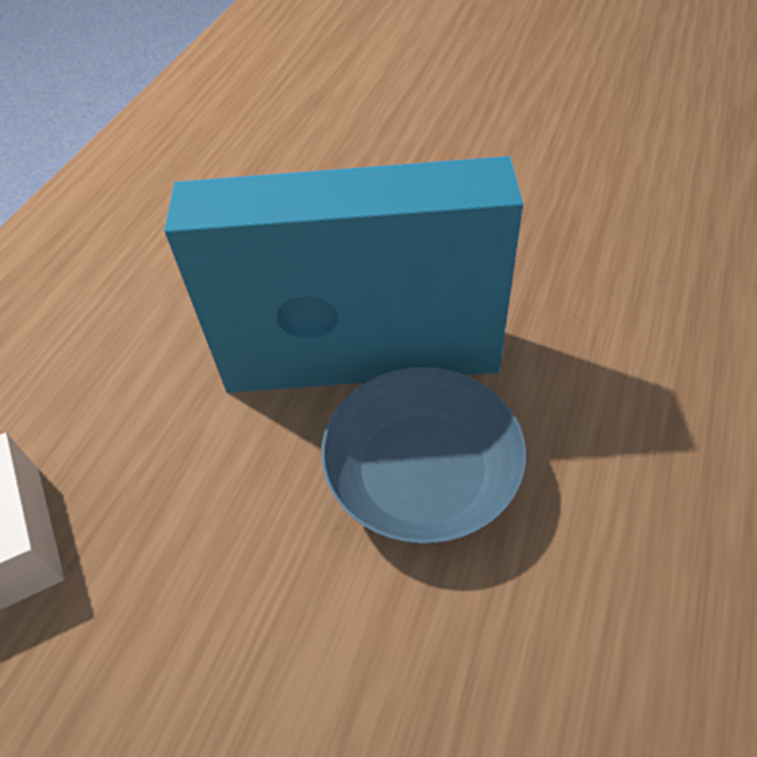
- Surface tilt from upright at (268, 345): 0 deg
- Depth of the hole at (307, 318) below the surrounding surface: 0.7 cm
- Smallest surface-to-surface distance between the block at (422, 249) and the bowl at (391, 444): 1.1 cm
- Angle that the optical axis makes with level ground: 52 deg
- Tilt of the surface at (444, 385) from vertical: 38 deg
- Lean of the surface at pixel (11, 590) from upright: 0 deg
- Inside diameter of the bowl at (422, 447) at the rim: 9.9 cm
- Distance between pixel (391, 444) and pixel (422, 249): 10.7 cm
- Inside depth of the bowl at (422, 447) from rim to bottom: 1.9 cm
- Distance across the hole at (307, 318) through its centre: 3.2 cm
